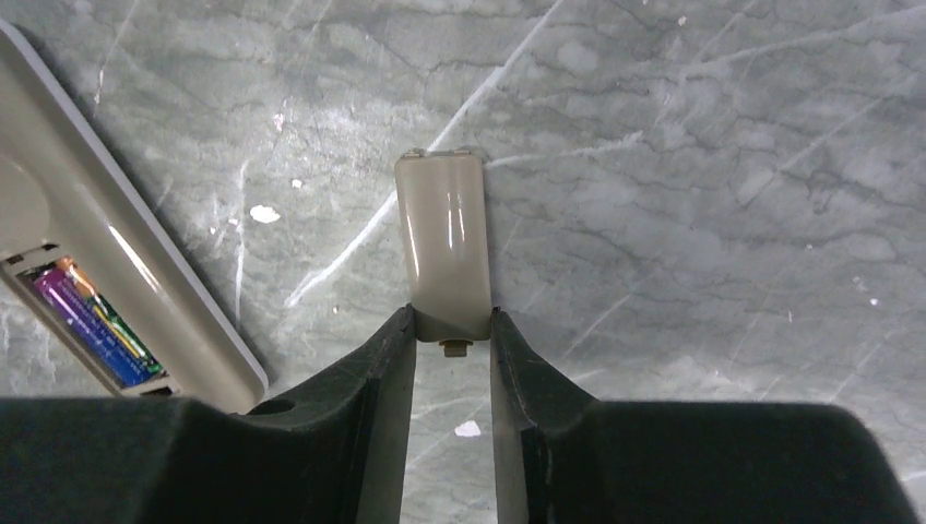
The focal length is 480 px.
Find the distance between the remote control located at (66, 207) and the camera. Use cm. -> Roughly 12.2cm.
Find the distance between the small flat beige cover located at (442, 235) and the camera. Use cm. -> Roughly 13.1cm.
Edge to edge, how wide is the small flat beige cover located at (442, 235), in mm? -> Probably around 24mm.
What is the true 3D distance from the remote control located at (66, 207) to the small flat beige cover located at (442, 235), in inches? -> I'd say 3.9in.
